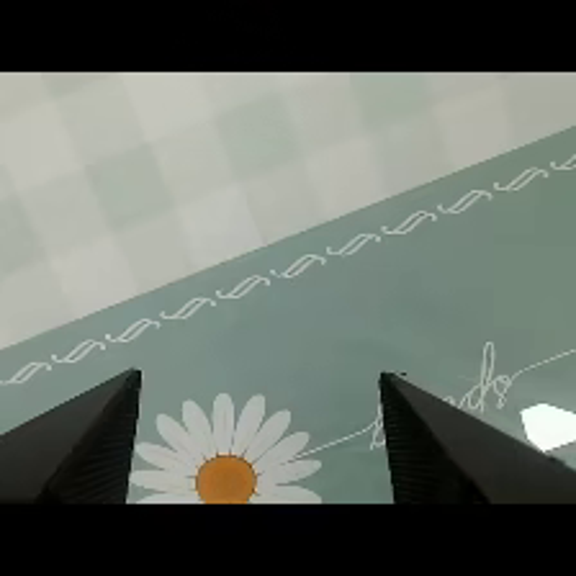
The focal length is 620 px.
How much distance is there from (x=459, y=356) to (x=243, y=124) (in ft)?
0.633

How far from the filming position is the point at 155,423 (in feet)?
1.251

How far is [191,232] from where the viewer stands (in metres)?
0.356

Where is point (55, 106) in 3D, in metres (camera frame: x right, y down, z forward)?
(-0.115, -0.104, 0.334)

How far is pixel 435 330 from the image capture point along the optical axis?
381mm

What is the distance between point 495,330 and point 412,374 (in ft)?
0.189

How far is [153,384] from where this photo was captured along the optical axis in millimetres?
376

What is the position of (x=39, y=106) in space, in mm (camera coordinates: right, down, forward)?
(-123, -103, 333)

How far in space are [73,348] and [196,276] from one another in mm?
86

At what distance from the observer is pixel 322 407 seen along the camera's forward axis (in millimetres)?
387

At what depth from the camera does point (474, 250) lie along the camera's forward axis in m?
0.371

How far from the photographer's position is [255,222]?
35.7cm

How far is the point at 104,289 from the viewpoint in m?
0.361

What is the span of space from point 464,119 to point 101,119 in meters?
0.203

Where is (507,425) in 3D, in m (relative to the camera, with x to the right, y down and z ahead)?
(0.155, 0.083, 0.399)

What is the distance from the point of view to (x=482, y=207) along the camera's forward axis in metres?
0.365

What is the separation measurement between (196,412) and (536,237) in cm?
23.2

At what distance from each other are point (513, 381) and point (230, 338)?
0.597 feet
